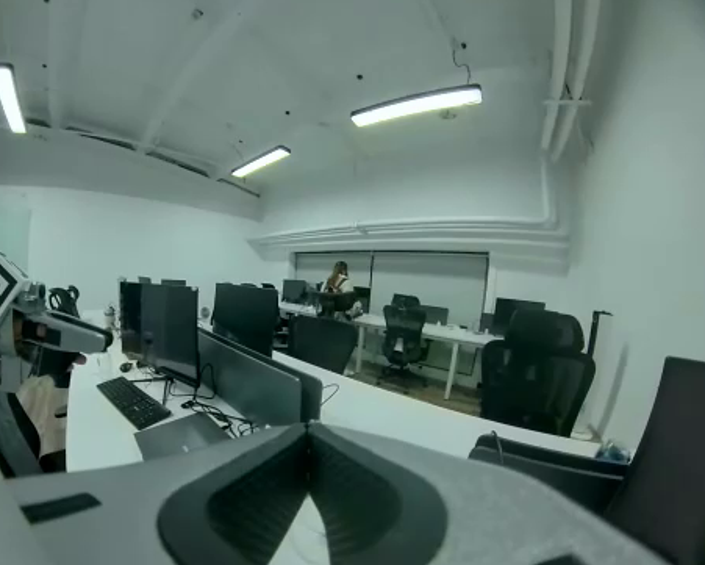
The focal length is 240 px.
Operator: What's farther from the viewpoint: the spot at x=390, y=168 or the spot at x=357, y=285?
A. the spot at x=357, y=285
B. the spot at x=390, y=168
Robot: A
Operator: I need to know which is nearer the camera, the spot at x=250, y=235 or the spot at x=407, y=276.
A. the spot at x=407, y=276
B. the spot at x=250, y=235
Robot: A
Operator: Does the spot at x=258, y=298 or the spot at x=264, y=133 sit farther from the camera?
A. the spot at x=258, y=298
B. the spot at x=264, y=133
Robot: B
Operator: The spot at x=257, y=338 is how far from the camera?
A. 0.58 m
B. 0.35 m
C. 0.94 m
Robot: C
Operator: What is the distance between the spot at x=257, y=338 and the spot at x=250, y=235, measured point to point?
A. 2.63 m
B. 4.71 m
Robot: B
